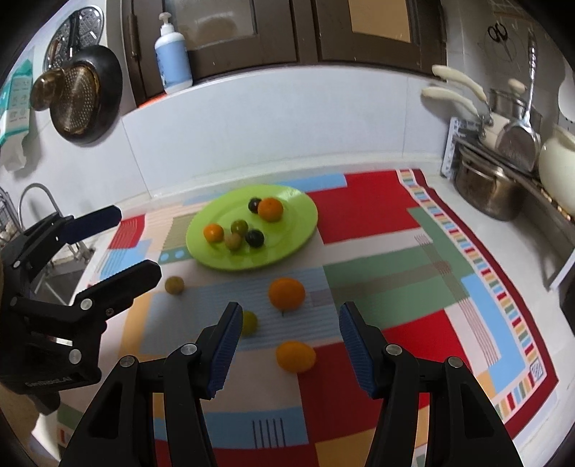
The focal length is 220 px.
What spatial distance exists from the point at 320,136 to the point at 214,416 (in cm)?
47.2

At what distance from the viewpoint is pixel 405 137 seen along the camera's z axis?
42.1 cm

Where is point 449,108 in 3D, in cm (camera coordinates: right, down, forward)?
(38.5, -31.1, 36.6)

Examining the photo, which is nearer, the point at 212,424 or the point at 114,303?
the point at 114,303

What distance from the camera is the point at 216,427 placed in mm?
143

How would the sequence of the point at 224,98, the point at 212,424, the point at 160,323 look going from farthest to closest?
the point at 224,98 → the point at 160,323 → the point at 212,424

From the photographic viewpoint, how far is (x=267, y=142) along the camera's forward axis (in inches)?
16.06

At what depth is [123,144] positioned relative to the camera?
345 millimetres

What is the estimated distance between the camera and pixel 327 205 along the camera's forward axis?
1.296 ft

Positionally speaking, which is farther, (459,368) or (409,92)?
(409,92)

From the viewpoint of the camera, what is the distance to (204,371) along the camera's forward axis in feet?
0.210

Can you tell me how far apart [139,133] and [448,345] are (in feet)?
1.977

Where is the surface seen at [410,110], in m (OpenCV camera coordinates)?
(0.266, -0.276, 0.377)

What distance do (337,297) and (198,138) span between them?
1.222 ft

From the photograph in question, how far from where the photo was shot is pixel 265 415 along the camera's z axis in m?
0.154

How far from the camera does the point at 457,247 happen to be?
0.281 metres

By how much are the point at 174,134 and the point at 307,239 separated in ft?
1.073

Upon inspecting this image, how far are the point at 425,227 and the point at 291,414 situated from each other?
0.340m

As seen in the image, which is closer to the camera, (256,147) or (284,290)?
(284,290)

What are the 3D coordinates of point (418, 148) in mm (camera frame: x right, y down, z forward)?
(312, -210, 439)

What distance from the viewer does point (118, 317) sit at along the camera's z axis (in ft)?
0.811

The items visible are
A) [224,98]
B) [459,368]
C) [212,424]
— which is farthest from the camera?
[224,98]

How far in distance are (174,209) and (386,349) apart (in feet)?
1.531
